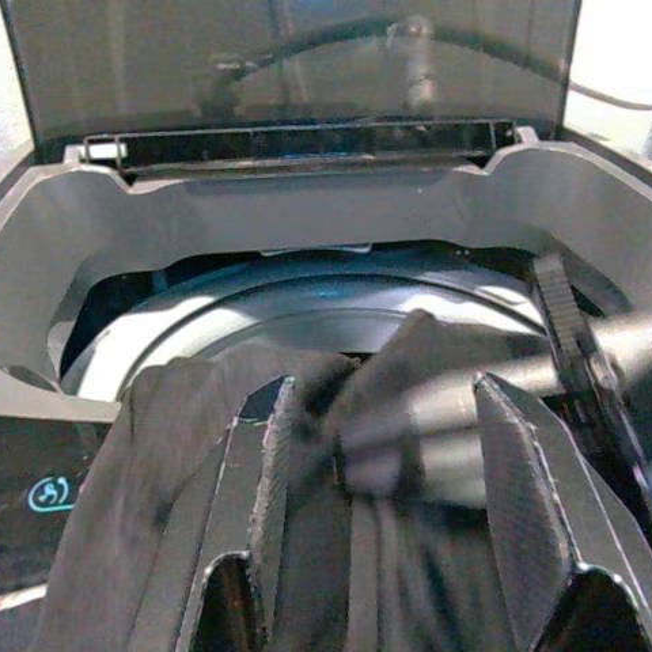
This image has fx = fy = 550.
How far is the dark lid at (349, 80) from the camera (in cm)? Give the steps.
Real size ≈ 40.9 cm
Endpoints: (21, 80), (567, 80)
Size in the image = 567 − 21 = 546 px
Distance from the camera = focal length × real size ÷ size in the image = 550 × 40.9 ÷ 546 = 41.2 cm
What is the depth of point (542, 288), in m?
0.151
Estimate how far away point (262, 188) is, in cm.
42.2
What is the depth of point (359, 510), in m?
0.156
